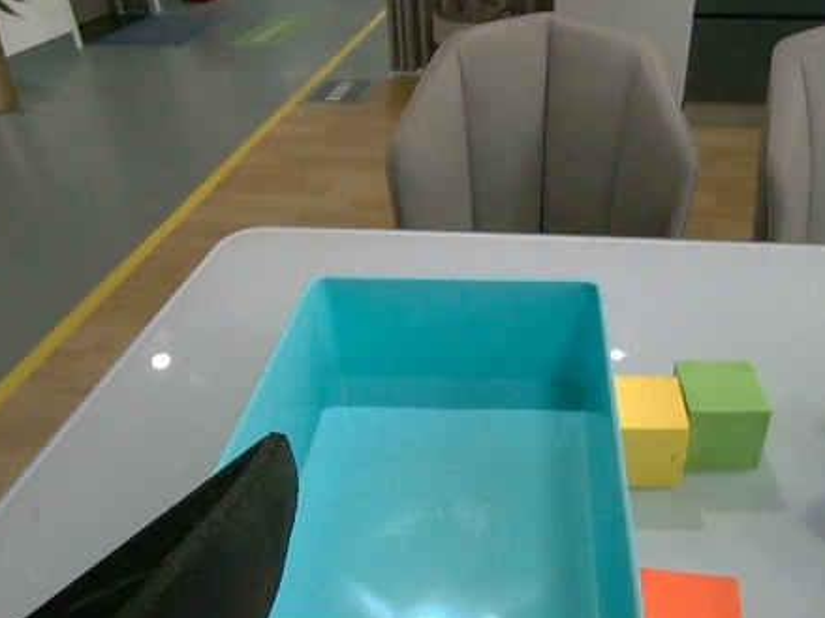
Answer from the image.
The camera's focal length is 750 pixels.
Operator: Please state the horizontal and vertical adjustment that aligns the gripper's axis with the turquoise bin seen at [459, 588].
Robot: To line the gripper up with the turquoise bin seen at [459, 588] in its own frame, it should move 4.8 cm left and 33.5 cm down.
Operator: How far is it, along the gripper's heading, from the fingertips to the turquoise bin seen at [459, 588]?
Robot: The gripper's remaining advance to be level with the turquoise bin seen at [459, 588] is 25.5 cm.
